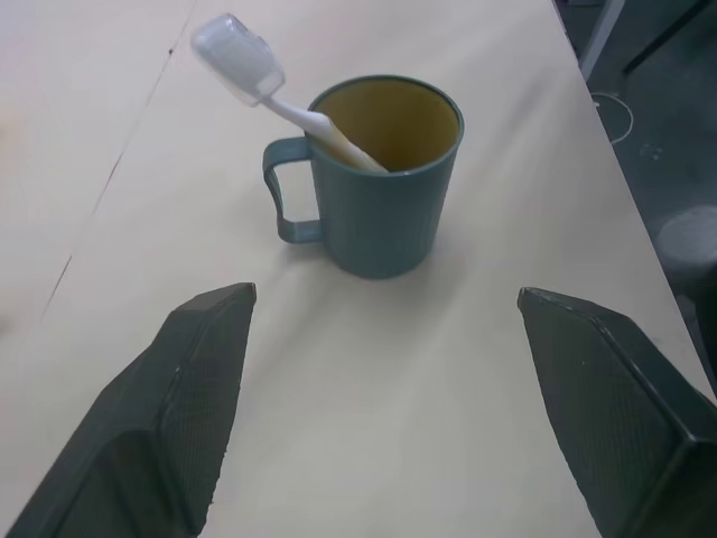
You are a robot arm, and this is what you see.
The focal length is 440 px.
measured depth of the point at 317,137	22 cm.
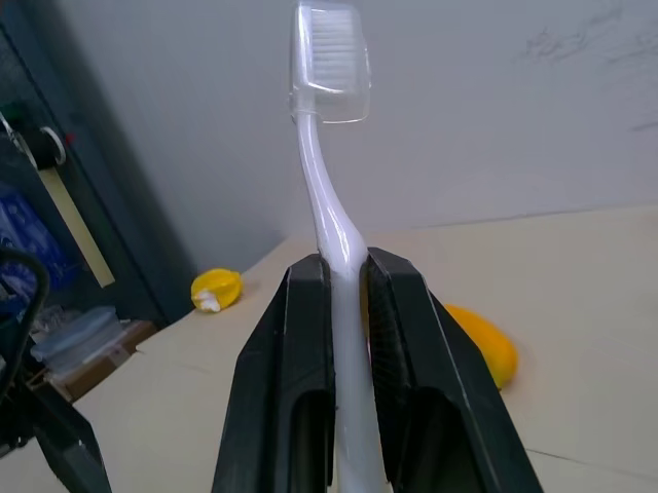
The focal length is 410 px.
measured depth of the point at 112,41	87 cm.
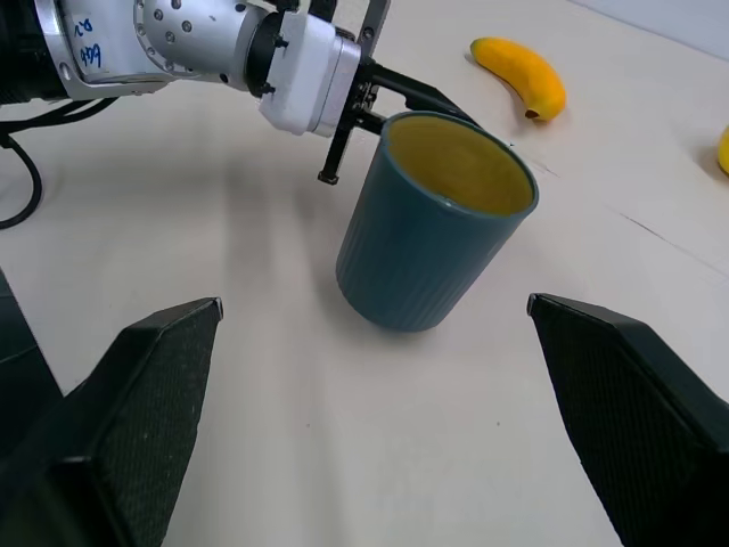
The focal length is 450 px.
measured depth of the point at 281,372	25 cm.
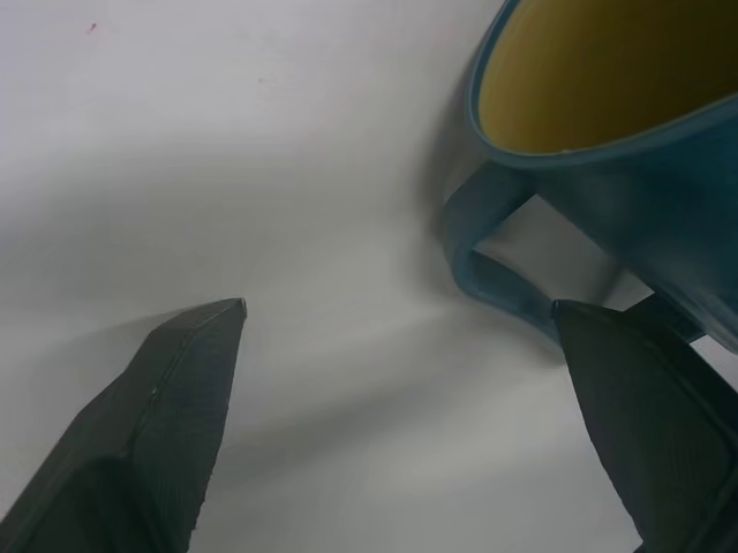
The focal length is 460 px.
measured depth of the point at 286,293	11 cm.
